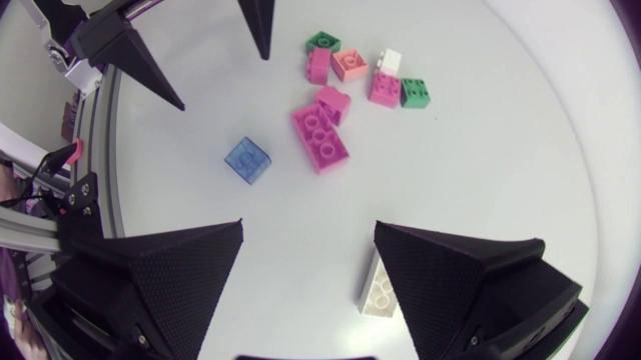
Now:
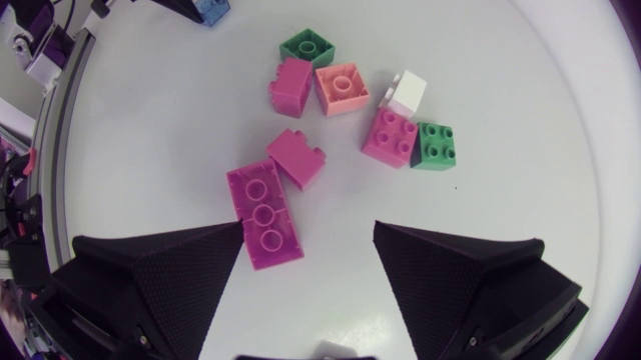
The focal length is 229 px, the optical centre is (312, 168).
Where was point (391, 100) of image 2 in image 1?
[381, 66]
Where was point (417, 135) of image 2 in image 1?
[401, 85]
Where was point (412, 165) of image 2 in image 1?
[402, 103]
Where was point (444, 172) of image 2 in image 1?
[425, 109]
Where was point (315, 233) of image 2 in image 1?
[350, 150]
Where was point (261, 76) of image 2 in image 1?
[295, 63]
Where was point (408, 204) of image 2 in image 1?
[405, 128]
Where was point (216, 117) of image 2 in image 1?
[269, 90]
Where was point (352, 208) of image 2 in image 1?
[370, 133]
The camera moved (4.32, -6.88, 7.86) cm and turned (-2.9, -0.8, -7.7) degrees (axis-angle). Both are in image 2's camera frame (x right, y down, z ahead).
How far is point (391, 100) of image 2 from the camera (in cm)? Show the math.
In image 1: (381, 66)
Lens distortion: too large to triangulate
Depth ≈ 14.5 cm
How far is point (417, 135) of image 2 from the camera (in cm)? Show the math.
In image 1: (401, 85)
Lens distortion: too large to triangulate
Depth ≈ 15.4 cm
